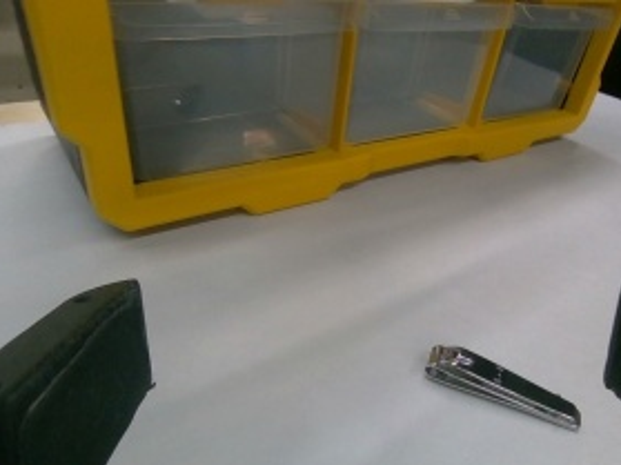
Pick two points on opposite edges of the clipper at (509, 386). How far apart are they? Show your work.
True size: about 5.8 cm
Opposite edges: (430, 358), (579, 411)
Size in the image = sqrt((579 - 430)^2 + (411 - 358)^2) = 158 px
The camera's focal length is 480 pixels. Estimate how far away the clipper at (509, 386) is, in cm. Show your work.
Distance = focal length * true size / size in the image = 480 * 5.8 / 158 = 17.6 cm
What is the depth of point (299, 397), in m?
0.175
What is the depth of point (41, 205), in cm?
25.2
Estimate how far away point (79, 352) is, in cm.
7.0
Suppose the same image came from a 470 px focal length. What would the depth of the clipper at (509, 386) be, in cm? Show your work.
Distance = focal length * true size / size in the image = 470 * 5.8 / 158 = 17.3 cm
